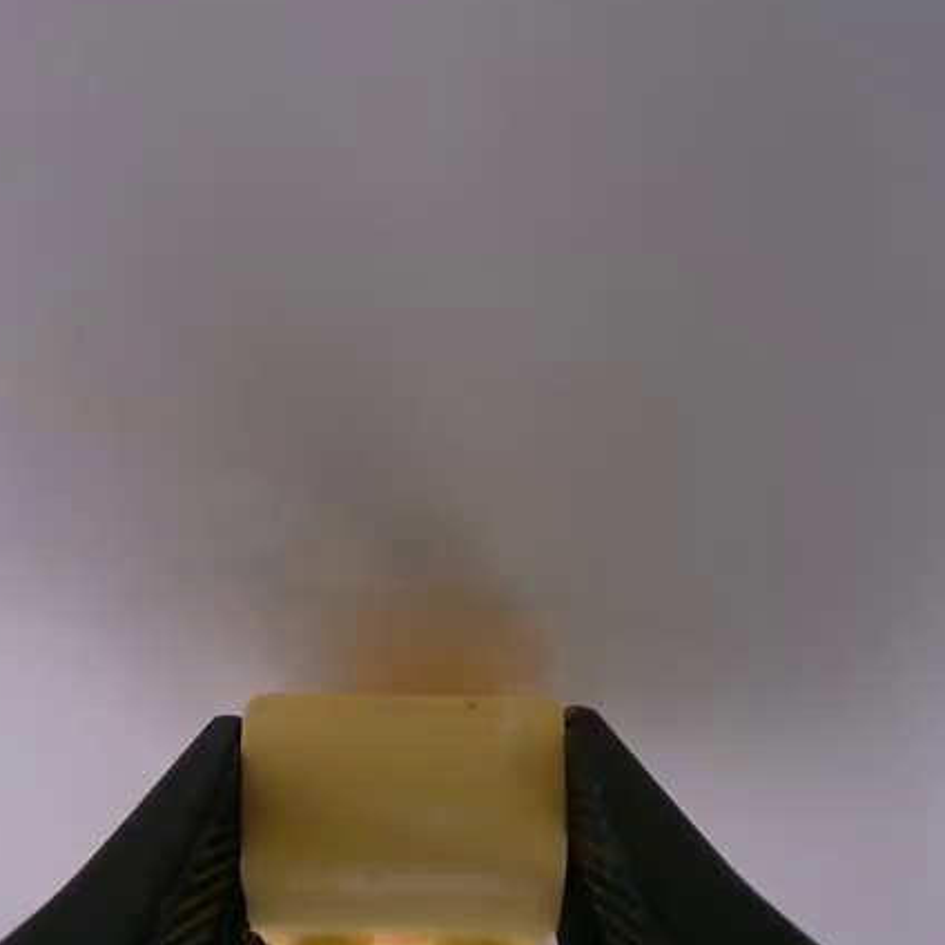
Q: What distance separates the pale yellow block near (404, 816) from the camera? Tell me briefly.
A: Looks like 3.3 inches.
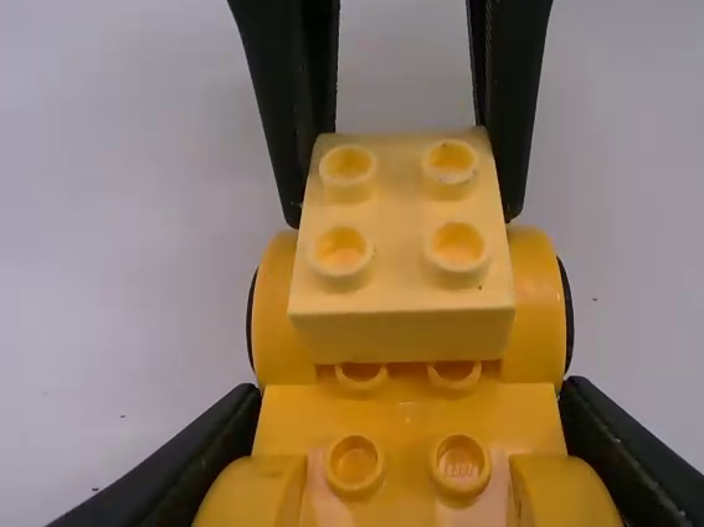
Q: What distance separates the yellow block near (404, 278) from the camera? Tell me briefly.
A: Looks like 2.8 inches.
